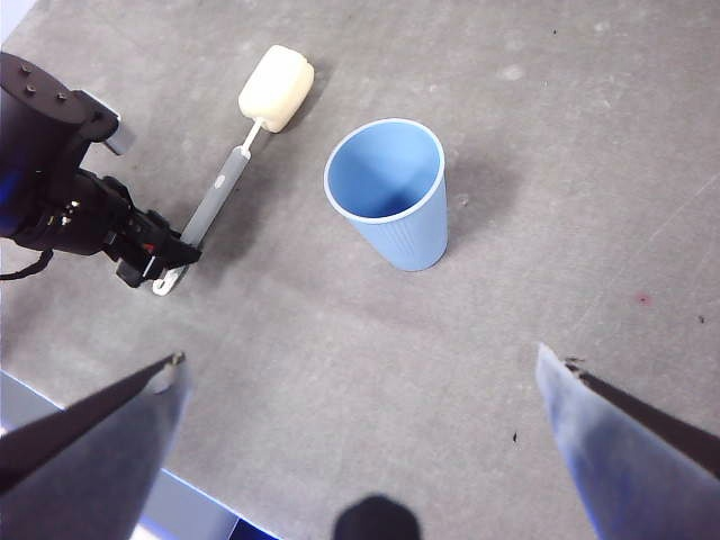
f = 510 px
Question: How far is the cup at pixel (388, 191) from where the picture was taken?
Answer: Around 41.1 centimeters.

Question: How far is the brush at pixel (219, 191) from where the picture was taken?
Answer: Around 50.4 centimeters.

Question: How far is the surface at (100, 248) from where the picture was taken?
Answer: Around 39.8 centimeters.

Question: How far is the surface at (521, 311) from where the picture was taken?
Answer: Around 38.4 centimeters.

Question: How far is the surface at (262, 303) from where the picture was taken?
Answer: Around 45.2 centimeters.

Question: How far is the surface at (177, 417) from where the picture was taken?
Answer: Around 12.1 centimeters.

